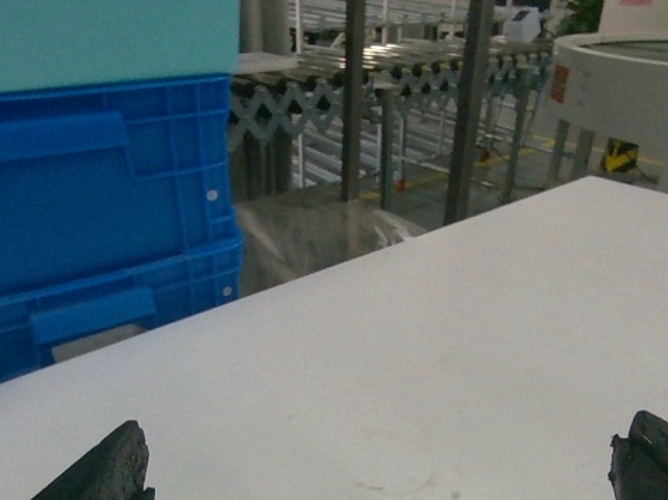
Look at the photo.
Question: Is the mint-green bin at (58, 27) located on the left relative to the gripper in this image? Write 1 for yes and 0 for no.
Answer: 1

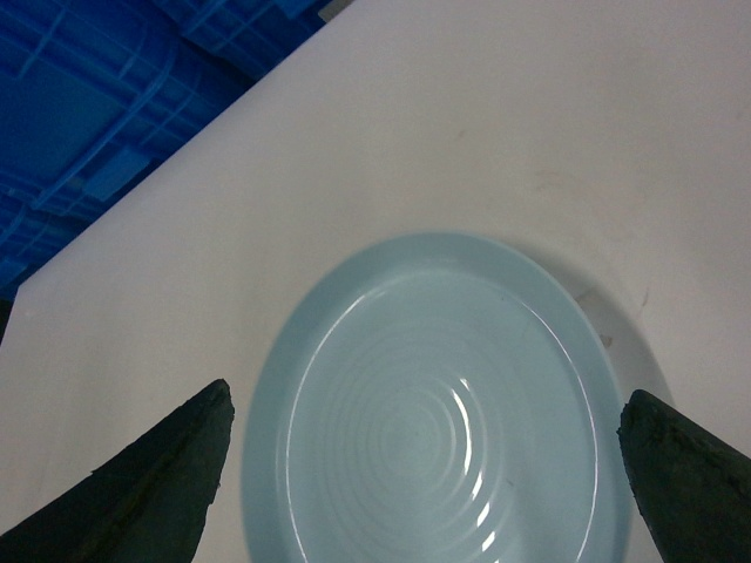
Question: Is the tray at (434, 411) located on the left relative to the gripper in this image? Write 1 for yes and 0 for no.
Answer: 0

